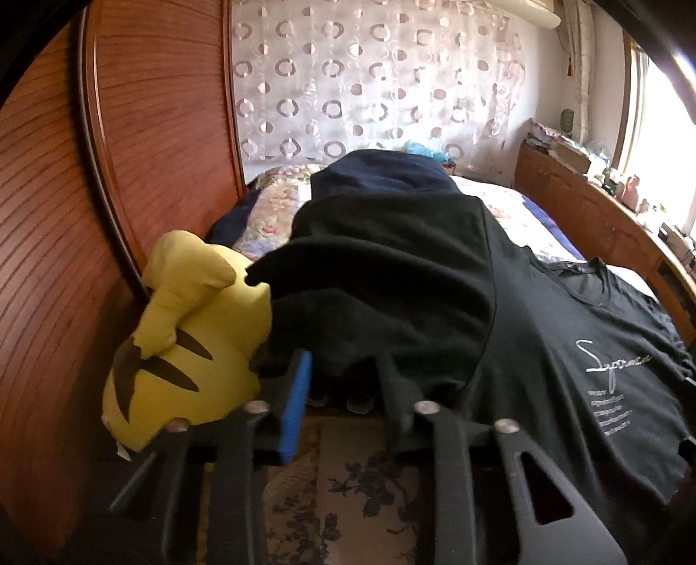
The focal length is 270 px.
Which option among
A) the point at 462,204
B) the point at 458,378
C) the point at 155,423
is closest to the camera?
the point at 458,378

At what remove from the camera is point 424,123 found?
1527 millimetres

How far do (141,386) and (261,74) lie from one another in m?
1.889

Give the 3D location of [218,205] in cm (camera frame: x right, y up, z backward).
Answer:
(-41.9, 30.5, -82.0)

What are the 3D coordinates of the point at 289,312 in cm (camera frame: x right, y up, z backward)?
(-2.7, -0.9, -13.9)

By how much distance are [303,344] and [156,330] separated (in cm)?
24.7

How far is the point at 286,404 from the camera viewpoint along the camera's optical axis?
0.077 meters

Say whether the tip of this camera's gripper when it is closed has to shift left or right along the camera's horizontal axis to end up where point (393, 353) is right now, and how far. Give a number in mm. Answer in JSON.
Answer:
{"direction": "right", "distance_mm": 24}

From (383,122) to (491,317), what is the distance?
1.845 metres

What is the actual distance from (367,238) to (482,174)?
2.090m

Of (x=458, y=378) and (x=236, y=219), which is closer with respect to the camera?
(x=458, y=378)

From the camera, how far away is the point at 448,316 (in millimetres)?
132

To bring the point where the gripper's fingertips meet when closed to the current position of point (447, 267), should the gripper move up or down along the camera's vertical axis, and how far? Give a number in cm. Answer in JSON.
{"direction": "up", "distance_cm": 4.9}

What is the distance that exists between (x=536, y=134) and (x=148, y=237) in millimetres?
2383

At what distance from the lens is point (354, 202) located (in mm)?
187

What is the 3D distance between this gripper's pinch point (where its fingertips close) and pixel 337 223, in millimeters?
94

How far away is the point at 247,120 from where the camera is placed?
150.7 centimetres

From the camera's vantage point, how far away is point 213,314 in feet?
1.102

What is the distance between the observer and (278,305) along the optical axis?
143mm

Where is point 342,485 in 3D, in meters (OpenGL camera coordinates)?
(0.001, -0.111, -0.129)

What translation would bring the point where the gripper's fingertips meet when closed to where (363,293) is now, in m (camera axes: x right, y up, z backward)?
(0.012, 0.036, -0.010)

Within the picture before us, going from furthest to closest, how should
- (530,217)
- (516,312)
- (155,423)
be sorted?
(530,217)
(155,423)
(516,312)

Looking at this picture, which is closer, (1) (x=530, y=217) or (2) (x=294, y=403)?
(2) (x=294, y=403)

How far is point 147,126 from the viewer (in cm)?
37.7

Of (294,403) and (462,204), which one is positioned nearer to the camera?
(294,403)

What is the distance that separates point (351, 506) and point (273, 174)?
1193 millimetres

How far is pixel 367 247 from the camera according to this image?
0.466ft
